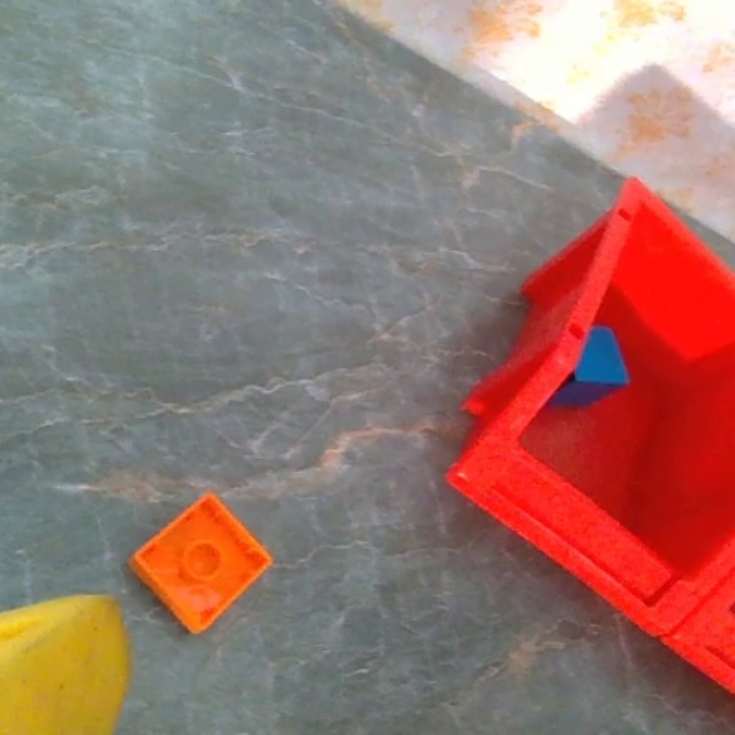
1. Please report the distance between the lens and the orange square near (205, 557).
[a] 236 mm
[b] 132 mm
[a] 236 mm
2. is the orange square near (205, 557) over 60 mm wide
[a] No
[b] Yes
[a] No
